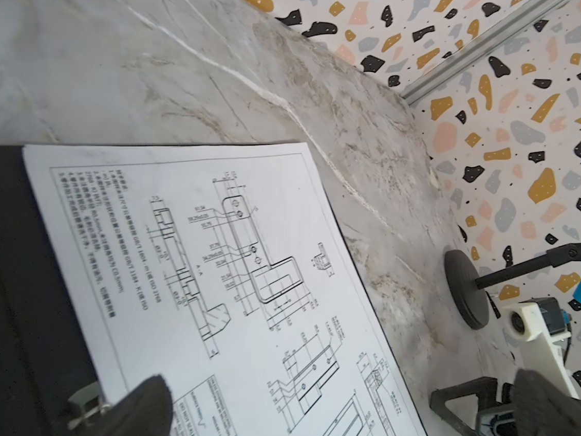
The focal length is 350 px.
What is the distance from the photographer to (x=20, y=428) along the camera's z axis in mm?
140

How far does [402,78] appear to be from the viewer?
2.179ft

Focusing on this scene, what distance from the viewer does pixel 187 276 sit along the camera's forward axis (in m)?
0.204

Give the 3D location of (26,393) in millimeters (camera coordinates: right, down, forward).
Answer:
(-94, 59, 145)

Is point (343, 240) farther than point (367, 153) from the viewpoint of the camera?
No

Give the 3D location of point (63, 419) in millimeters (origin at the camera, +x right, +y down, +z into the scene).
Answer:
(-83, 70, 148)

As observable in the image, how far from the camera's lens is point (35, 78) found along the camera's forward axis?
0.625ft

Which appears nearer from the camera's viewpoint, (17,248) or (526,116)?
(17,248)

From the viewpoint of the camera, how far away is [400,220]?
43.6cm

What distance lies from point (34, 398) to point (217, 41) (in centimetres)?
26.1

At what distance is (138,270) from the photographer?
0.188 metres

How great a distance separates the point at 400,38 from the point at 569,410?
591mm

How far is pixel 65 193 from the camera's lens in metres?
0.178

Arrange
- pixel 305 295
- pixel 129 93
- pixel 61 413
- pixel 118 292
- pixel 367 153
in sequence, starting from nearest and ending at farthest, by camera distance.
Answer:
pixel 61 413, pixel 118 292, pixel 129 93, pixel 305 295, pixel 367 153

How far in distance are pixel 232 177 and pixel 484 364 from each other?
43.4cm

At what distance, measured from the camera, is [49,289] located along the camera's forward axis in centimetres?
16.1

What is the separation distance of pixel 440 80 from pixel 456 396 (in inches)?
22.34

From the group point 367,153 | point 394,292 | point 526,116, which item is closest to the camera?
point 394,292

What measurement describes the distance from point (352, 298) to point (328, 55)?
322 mm

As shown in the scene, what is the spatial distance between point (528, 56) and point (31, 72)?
2.384 feet

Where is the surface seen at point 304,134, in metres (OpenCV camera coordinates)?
(0.017, -0.079, 0.349)

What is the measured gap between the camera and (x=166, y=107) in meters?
0.240

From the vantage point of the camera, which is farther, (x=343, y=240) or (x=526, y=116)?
(x=526, y=116)
